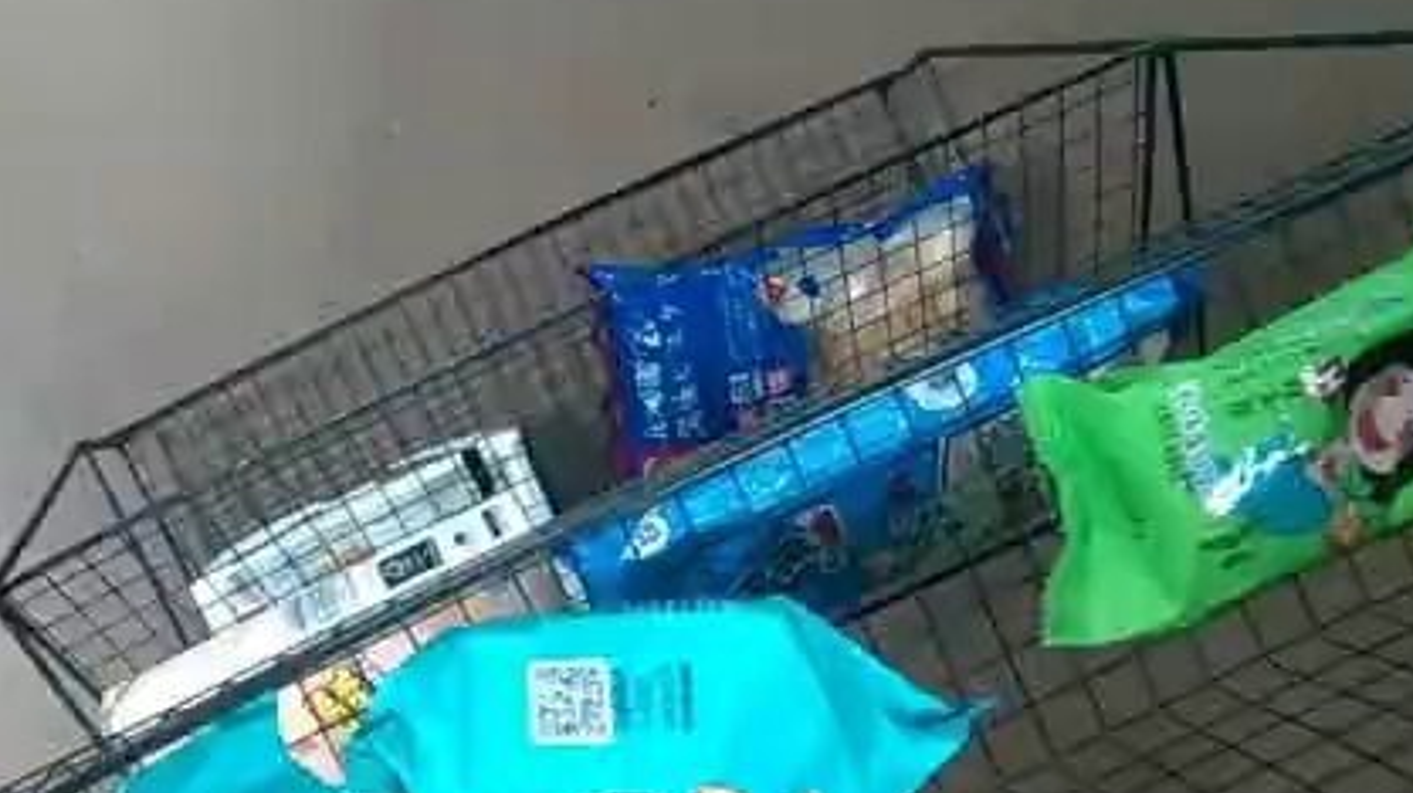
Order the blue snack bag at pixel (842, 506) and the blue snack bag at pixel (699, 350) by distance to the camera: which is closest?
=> The nearer to the camera, of the blue snack bag at pixel (842, 506) and the blue snack bag at pixel (699, 350), is the blue snack bag at pixel (842, 506).
